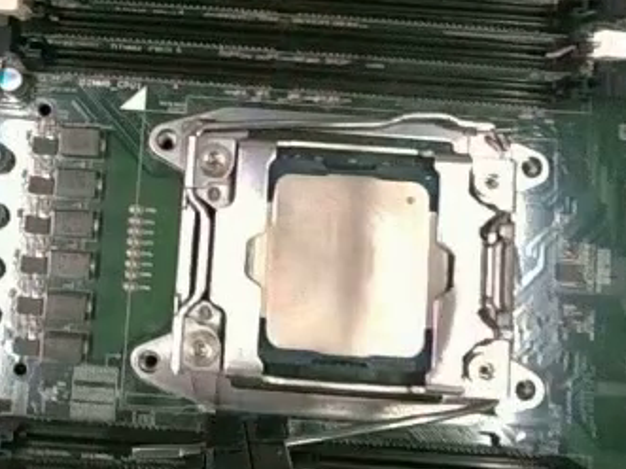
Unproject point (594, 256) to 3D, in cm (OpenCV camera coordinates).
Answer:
(7.1, 0.5, 20.5)

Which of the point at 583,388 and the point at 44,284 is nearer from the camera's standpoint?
the point at 44,284

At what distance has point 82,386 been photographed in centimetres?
18.5

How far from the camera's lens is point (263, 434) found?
0.150 metres

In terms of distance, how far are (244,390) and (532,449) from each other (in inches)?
2.87

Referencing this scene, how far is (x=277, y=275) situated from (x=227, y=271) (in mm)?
12

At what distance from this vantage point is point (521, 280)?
20.2cm

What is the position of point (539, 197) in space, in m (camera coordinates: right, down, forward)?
(0.057, -0.010, 0.203)

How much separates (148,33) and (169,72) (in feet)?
0.038

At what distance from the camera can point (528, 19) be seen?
0.201 m

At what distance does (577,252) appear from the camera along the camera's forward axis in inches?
8.06

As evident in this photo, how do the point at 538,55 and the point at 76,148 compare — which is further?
the point at 538,55

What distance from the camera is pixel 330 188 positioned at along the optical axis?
0.187 metres

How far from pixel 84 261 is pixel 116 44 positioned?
2.22 inches

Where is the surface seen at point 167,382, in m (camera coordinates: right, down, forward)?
(-0.036, 0.037, 0.187)

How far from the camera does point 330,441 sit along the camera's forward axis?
19.3 cm

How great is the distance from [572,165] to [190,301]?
0.104m

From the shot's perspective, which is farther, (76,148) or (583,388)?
(583,388)

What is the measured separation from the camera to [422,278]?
0.191 metres

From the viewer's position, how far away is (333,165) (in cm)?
19.2

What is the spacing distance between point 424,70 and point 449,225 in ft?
0.133
